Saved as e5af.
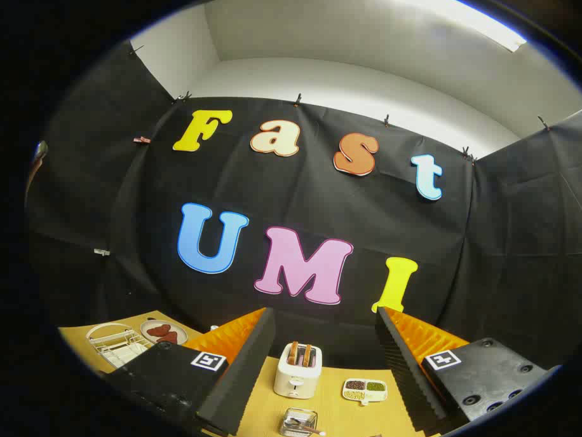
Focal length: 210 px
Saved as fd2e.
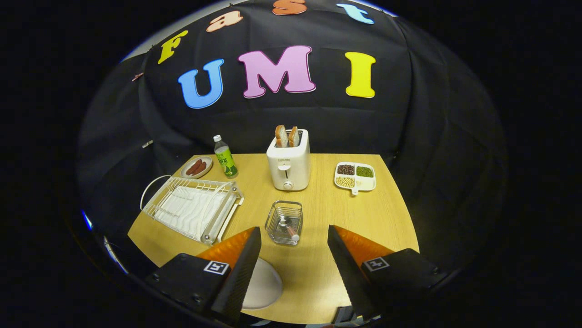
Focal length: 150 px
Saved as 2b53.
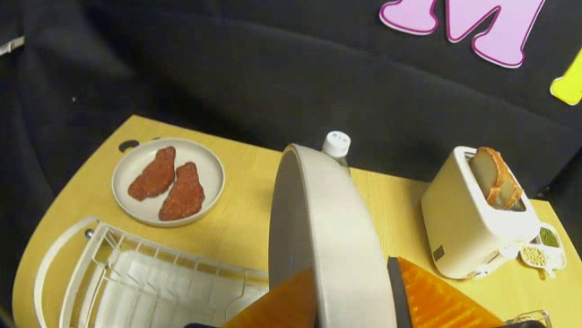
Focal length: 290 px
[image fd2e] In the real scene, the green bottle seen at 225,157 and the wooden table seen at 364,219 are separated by 53.7 cm, point to point.
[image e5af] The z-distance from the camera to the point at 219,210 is 85.3 cm.
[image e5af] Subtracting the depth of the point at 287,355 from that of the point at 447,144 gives 41.8 cm.
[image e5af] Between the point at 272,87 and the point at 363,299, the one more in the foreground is the point at 363,299.
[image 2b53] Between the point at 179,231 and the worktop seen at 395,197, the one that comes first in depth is the point at 179,231.
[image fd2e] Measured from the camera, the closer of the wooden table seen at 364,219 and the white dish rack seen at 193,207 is the wooden table.
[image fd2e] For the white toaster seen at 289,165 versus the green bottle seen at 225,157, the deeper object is the green bottle.
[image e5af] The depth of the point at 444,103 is 100.0 cm.
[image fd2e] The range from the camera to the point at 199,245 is 32.0 cm.
